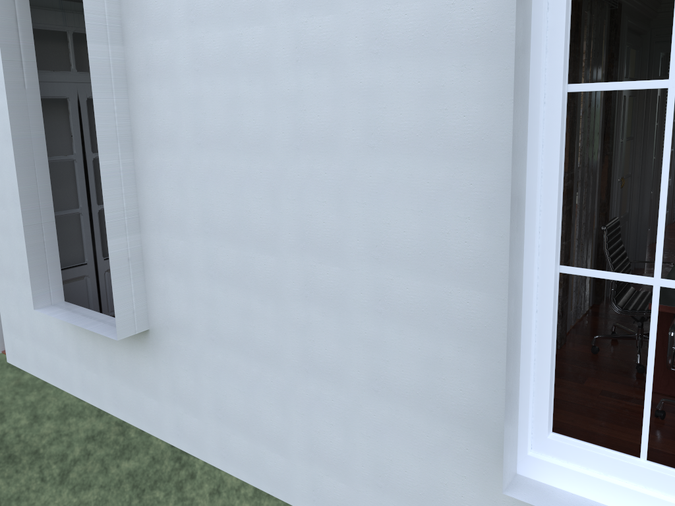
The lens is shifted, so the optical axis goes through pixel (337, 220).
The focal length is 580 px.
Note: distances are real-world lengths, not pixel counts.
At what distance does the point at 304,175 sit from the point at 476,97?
834 millimetres

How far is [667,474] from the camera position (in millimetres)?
1695

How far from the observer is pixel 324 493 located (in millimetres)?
2744

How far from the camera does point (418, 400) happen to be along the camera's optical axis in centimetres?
233

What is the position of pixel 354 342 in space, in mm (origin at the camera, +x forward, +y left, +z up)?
(2480, -74, -521)

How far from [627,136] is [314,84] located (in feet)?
16.5

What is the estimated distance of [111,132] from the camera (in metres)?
3.09

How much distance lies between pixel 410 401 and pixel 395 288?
469 millimetres

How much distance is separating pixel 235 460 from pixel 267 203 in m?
1.45

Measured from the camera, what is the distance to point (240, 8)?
8.40ft

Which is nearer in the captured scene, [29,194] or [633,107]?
[29,194]

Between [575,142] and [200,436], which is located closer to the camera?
[200,436]

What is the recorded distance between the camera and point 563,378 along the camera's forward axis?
4.13m

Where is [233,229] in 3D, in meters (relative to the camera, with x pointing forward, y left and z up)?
(2.82, 0.50, -0.04)

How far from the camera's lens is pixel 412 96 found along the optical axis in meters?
2.13

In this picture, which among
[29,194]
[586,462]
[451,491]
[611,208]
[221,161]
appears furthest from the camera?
[611,208]

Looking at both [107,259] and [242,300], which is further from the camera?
[107,259]

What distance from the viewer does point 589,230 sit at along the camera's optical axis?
5.22m

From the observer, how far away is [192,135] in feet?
9.48

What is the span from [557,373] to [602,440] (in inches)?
33.9

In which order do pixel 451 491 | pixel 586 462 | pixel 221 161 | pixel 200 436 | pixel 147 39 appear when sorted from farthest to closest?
pixel 200 436, pixel 147 39, pixel 221 161, pixel 451 491, pixel 586 462

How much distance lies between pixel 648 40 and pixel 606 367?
3886 millimetres

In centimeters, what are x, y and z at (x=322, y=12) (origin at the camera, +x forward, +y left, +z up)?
(230, 6, 82)
